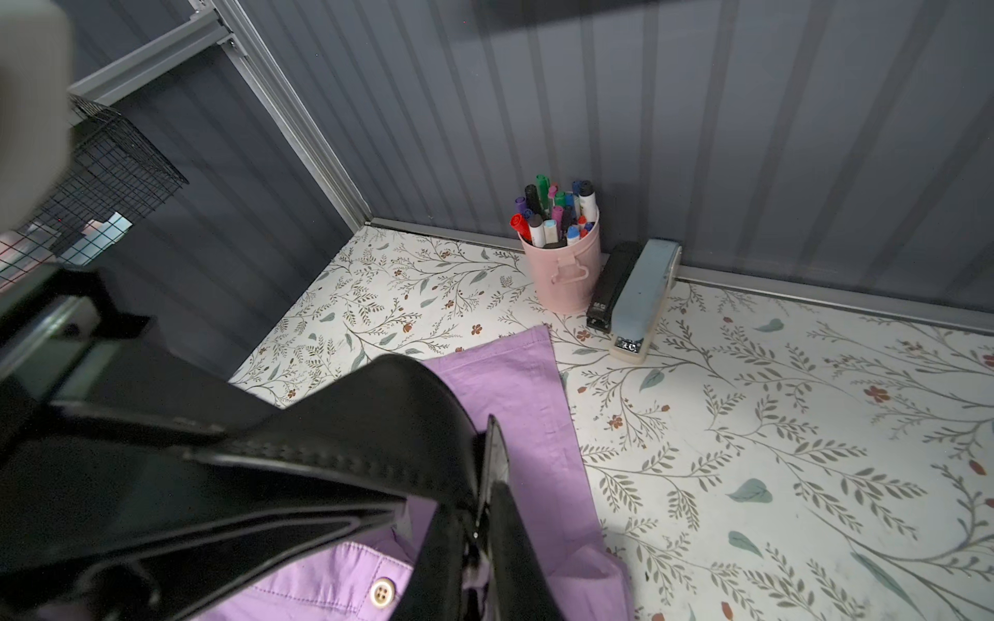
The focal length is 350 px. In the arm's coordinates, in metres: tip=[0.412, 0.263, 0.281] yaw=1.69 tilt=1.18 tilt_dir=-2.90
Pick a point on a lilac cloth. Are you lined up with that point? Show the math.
Lilac cloth: pixel (502, 378)
Where the gripper would land if lowered straight down: (484, 503)
Offset right in the picture: about -0.058 m, after correcting for the viewing angle (in raw pixels, the point is right of the landing spot)
Offset up in the picture: about 0.186 m
Picture right, in the arm's axes = (cos(yaw), sin(yaw)) = (cos(1.69), sin(1.69)) = (-0.119, 0.993)
Picture up, in the arm's axes = (-sin(yaw), cos(yaw)) = (-0.993, -0.119)
Move = offset right * picture right + offset up * picture up = -0.058 * (-0.119, 0.993) + 0.186 * (-0.993, -0.119) = (-0.178, -0.080) m
Target = tip + move = (0.412, 0.263) + (-0.178, -0.080) = (0.234, 0.183) m
Distance to move = sqrt((-0.178)^2 + (-0.080)^2) = 0.195 m
Lined up (within 0.02 m)? 0.195 >= 0.02, so no
